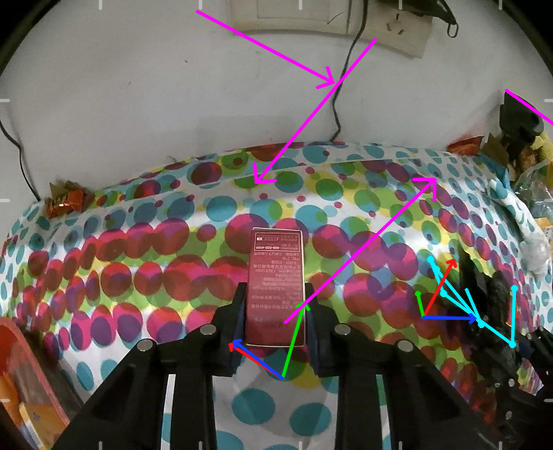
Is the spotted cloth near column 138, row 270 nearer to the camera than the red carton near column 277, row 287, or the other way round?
red carton

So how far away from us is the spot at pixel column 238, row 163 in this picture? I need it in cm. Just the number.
18.3

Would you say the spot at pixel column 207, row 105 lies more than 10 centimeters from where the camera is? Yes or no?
yes

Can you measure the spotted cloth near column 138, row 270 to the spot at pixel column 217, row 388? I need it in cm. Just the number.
9.9

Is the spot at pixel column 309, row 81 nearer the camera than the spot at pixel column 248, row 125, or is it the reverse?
spot at pixel column 309, row 81

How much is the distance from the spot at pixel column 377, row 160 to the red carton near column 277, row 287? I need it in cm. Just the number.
17.9

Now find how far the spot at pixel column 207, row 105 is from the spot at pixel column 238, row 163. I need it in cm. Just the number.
6.1

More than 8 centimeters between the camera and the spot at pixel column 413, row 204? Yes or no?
yes

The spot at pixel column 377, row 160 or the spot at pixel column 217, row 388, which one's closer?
spot at pixel column 217, row 388

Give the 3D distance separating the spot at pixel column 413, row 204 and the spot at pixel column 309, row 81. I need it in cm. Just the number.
14.5

